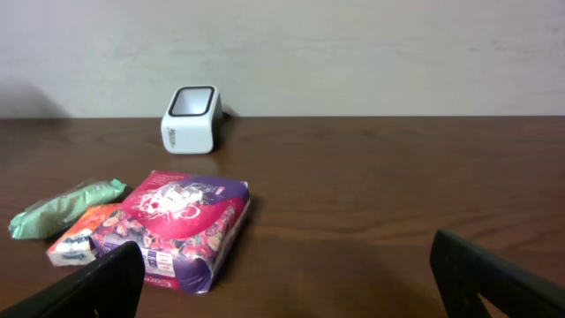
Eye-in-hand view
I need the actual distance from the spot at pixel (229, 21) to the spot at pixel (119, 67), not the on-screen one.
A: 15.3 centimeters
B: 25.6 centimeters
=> B
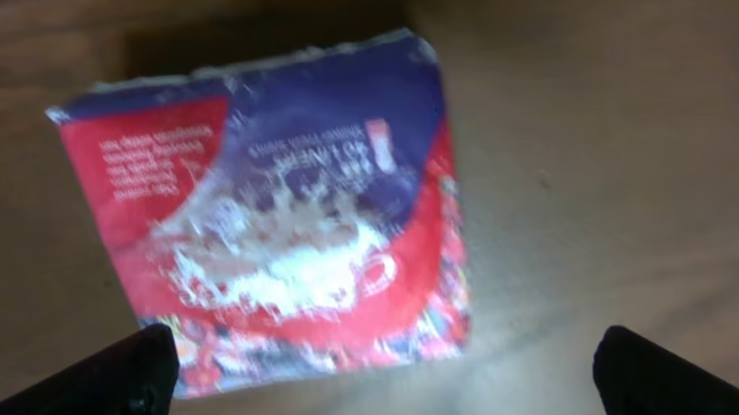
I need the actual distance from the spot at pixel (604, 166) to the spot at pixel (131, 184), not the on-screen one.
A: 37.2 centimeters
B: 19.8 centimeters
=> B
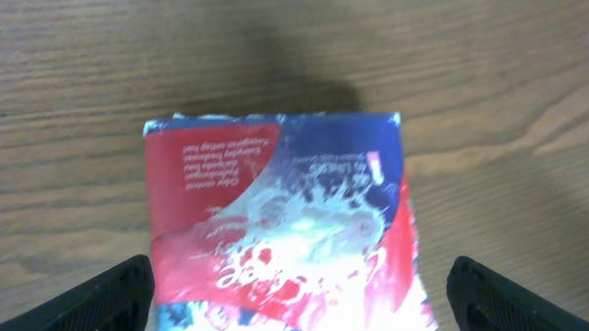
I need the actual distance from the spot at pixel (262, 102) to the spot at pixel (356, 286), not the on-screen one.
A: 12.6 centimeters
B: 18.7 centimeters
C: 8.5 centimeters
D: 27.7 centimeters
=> A
